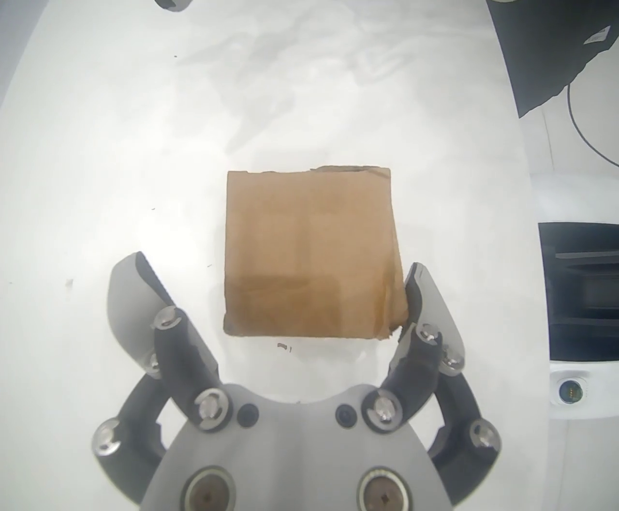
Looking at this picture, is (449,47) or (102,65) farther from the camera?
(102,65)

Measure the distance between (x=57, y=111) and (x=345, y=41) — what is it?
0.32 m

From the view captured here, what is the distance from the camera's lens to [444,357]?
0.08 metres

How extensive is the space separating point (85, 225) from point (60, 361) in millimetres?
126

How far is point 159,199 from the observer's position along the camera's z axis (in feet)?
0.68

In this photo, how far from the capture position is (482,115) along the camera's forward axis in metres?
0.20

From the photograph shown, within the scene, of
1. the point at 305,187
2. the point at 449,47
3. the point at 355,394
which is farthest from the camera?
the point at 449,47

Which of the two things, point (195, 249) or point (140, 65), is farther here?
point (140, 65)

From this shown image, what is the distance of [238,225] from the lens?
109 mm

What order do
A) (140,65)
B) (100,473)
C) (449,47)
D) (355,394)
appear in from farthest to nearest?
(140,65), (449,47), (100,473), (355,394)

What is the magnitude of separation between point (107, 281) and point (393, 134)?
0.29 metres

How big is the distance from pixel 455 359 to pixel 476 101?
0.791 feet

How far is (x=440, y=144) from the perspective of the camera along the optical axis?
196 millimetres

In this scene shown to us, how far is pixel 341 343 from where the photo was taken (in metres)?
0.18

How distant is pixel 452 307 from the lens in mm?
176

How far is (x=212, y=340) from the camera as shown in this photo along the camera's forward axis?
7.32 inches

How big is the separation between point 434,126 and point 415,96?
0.04 meters

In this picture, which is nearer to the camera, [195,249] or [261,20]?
[195,249]

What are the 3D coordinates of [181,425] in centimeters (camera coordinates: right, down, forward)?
(-9.5, 13.5, 17.7)

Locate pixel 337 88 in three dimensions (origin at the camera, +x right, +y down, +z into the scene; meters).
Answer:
(0.035, -0.156, 0.212)

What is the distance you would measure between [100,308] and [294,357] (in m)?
0.18

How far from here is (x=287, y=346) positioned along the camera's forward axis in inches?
7.14

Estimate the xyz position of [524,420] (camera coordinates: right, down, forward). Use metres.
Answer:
(0.172, 0.126, 0.159)
